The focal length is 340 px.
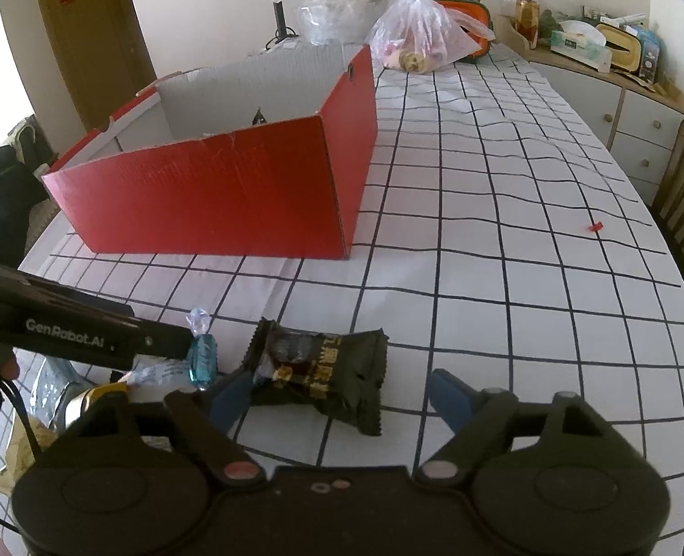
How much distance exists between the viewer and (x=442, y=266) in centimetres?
21.4

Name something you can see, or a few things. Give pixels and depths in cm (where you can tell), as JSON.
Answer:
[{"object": "black snack packet", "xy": [322, 372], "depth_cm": 14.1}, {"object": "cabinet", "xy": [620, 101]}, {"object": "red cardboard box", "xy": [214, 196], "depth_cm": 19.4}, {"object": "blue candy", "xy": [203, 354], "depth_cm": 16.8}, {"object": "small red scrap", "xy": [595, 226], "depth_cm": 22.0}]

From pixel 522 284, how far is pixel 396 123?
0.835ft

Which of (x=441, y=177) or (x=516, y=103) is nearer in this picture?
(x=441, y=177)

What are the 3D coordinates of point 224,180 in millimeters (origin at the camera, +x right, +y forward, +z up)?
(-68, 182, 57)

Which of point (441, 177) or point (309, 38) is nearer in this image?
point (441, 177)

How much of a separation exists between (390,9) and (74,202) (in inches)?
22.73

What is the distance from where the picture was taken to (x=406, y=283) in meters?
0.209

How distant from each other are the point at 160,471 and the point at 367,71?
0.325 metres

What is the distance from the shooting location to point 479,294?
196 mm

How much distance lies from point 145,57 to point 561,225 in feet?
9.598

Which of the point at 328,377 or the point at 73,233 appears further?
the point at 73,233

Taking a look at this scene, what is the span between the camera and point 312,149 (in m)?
0.160

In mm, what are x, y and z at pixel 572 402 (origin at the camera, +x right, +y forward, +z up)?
(63, 71, -33)

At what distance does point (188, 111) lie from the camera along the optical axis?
1.161 ft

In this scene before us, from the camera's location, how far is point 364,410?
13.5cm

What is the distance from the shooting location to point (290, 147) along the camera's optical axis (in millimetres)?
160

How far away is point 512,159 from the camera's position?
0.292m
